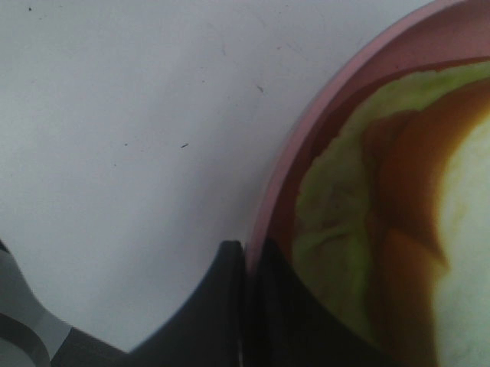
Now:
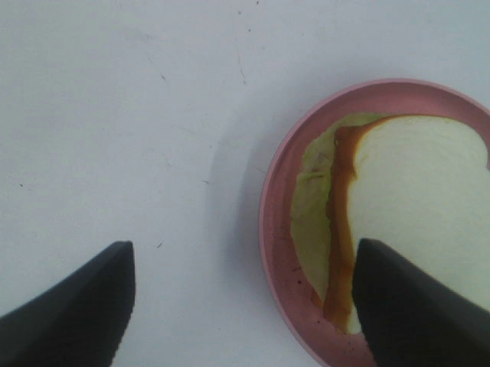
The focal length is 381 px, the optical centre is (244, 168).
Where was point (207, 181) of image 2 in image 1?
[258, 89]
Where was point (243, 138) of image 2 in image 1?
[315, 52]
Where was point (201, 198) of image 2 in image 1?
[246, 107]
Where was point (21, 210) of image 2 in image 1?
[18, 46]
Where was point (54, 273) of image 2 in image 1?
[45, 140]
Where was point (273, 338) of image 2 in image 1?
hidden
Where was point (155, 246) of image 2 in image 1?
[177, 146]
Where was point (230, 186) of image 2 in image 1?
[282, 104]
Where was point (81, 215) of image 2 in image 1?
[96, 80]
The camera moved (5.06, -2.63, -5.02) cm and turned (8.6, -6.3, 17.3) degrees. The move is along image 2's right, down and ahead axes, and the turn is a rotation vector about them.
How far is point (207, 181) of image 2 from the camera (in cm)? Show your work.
Same point in image 1: (258, 89)
Lens distortion: small
Without the rotation = (258, 89) rotated by (-8.6, 6.3, -17.3) degrees = (284, 139)
Shift in x = 284 - 207 = 77 px
Pixels from centre = 284 - 244 = 40 px
Depth = (focal length · move right - pixels from centre · move ahead) / shift = (381 · 5.06 - 40 · (-5.02)) / 77 = (1927.86 - (-200.8)) / 77 = 2128.66 / 77 = 27.6 cm
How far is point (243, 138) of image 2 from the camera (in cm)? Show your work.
Same point in image 1: (315, 52)
Lens distortion: small
Without the rotation = (315, 52) rotated by (-8.6, 6.3, -17.3) degrees = (326, 88)
Shift in x = 326 - 243 = 83 px
Pixels from centre = 326 - 244 = 82 px
Depth = (focal length · move right - pixels from centre · move ahead) / shift = (381 · 5.06 - 82 · (-5.02)) / 83 = (1927.86 - (-411.64)) / 83 = 2339.5 / 83 = 28.2 cm
